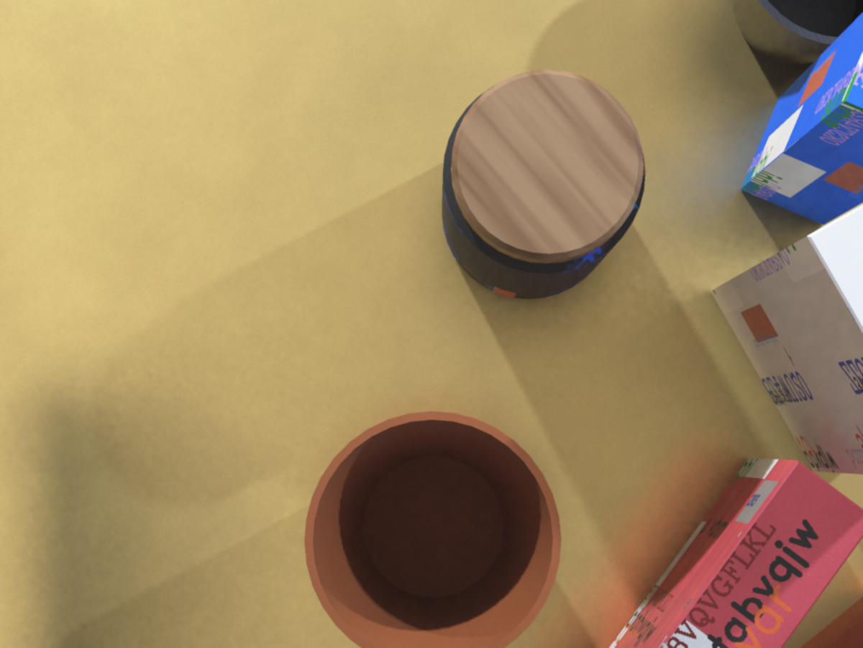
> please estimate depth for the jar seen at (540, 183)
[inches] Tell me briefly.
Depth: 23.3 inches.
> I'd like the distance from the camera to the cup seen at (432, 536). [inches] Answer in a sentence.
The cup seen at (432, 536) sits about 27.9 inches away.
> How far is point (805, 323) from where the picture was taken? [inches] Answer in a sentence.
The camera is 23.3 inches from point (805, 323).
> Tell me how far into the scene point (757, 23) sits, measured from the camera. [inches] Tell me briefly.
Estimated at 26.7 inches.
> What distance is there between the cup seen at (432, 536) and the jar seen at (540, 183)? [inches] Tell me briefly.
Just about 7.3 inches.
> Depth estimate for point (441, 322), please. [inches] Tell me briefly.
Somewhere near 28.4 inches.
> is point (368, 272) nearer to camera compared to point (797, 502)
No
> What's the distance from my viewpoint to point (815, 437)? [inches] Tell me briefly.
Maybe 26.6 inches.
